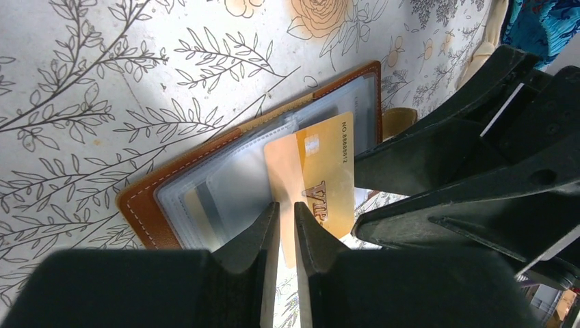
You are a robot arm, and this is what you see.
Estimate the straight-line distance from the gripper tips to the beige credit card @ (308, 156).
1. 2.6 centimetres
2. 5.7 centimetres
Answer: 1
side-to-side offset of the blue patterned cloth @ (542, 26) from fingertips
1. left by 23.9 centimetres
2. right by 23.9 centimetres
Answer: 2
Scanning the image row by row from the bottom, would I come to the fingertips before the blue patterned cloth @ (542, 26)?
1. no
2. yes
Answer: 2
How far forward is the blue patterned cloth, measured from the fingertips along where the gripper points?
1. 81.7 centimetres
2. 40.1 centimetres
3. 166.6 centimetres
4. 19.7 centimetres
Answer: 4
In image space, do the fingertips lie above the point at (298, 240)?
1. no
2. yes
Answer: 2
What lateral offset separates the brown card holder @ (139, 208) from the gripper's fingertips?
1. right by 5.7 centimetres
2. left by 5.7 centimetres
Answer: 2
